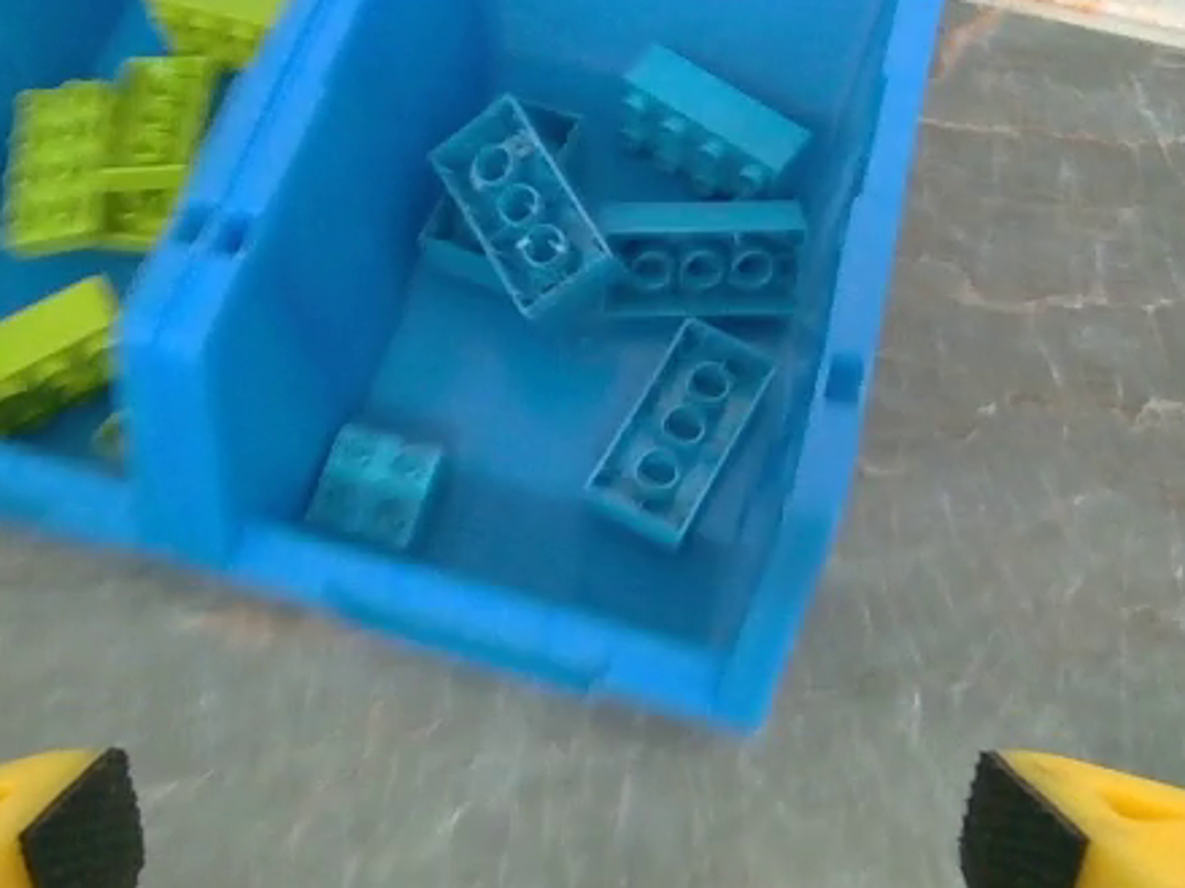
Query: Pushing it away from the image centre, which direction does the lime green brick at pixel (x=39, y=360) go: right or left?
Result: Left
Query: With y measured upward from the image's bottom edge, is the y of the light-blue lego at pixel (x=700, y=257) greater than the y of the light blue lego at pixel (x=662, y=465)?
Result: Yes
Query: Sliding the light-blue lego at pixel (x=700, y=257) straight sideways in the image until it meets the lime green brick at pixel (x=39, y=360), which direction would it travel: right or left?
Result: Left
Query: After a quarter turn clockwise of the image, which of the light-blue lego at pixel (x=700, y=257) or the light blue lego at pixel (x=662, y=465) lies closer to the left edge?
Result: The light blue lego
